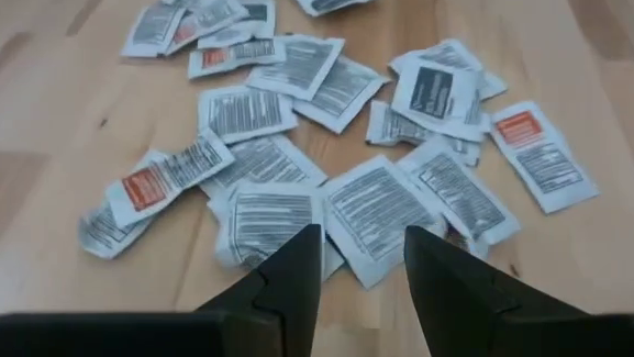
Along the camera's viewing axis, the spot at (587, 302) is 14.4 centimeters out.
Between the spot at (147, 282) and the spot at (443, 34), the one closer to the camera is the spot at (147, 282).
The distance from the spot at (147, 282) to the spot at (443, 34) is 23.2 centimeters.
